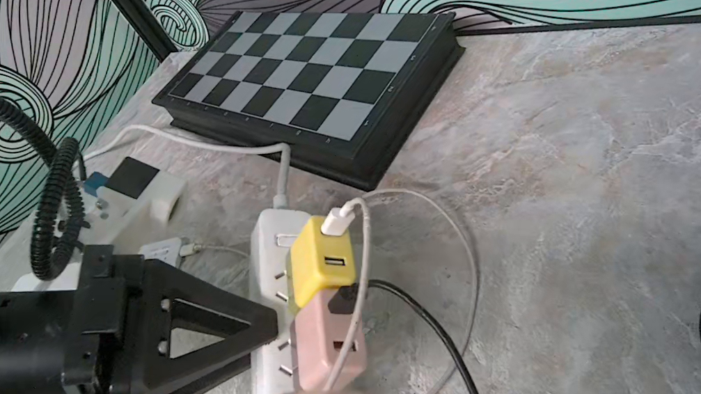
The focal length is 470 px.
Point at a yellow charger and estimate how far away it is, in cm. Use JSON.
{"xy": [322, 253], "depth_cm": 25.4}
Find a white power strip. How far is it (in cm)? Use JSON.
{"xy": [276, 230], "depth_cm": 30.2}
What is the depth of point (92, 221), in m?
0.292
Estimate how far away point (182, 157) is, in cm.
58.5
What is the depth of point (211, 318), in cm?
27.3
